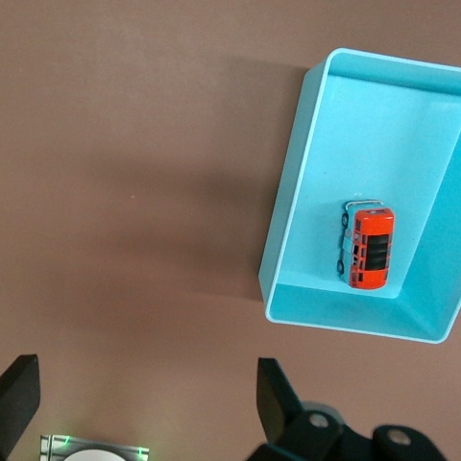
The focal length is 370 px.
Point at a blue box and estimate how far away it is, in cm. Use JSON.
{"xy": [386, 130], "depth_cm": 49.4}
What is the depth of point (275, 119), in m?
0.490
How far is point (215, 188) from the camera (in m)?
0.517
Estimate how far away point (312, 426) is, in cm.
10.2
